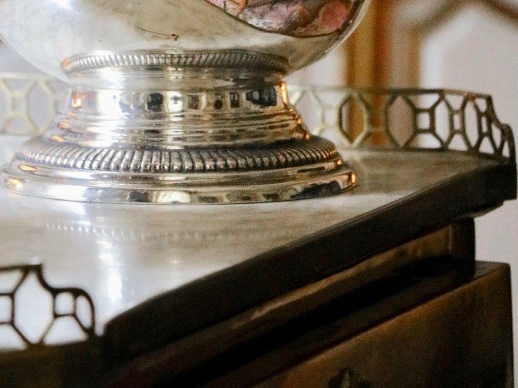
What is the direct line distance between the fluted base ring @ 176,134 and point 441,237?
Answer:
About 13.3 centimetres, straight-line.
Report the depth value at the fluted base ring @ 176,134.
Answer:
I'd estimate 100.8 centimetres.
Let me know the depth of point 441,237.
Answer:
Depth: 104.8 centimetres.
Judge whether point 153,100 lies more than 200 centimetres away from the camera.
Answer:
No.
